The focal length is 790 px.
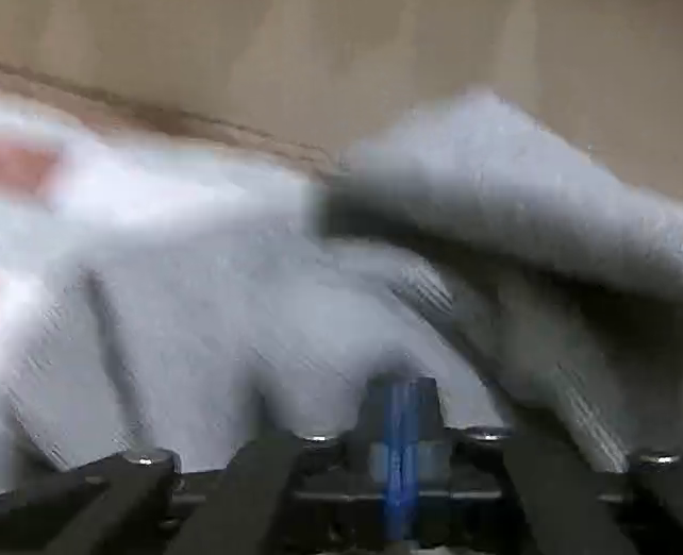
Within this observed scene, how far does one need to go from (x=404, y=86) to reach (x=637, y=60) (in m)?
0.158

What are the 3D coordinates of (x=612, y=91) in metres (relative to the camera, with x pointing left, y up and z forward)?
(-0.181, 0.123, 0.501)

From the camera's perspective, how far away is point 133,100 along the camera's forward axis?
549 millimetres

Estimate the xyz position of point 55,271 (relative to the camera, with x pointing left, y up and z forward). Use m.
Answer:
(0.147, 0.001, 0.392)

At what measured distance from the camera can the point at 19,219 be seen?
16.39 inches

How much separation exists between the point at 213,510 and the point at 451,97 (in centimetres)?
46.8

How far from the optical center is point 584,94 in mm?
505

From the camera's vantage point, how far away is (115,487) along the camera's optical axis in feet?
0.285

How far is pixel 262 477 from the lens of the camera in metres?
0.091

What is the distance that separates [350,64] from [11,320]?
0.921 ft

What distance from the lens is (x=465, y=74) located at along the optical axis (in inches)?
20.08

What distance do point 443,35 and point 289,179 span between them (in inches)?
5.40

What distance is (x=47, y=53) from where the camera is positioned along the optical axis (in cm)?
53.5

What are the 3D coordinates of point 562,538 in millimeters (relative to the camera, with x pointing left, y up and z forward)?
(-22, -27, 75)

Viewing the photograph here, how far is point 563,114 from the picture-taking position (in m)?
0.515

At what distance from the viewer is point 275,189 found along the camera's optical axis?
50.1 cm
